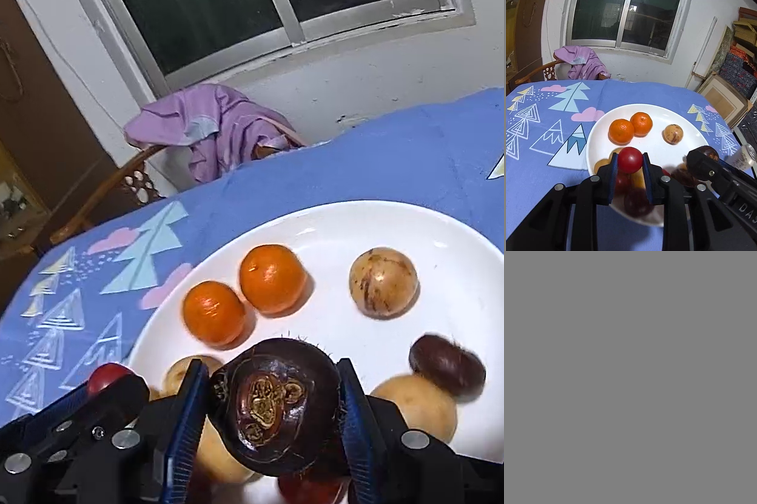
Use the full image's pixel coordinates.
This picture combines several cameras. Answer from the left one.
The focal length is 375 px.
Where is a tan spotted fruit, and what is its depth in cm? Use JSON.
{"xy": [384, 282], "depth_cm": 21.3}
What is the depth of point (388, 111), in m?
1.117
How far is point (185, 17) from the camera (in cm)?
107.9
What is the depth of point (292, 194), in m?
0.373
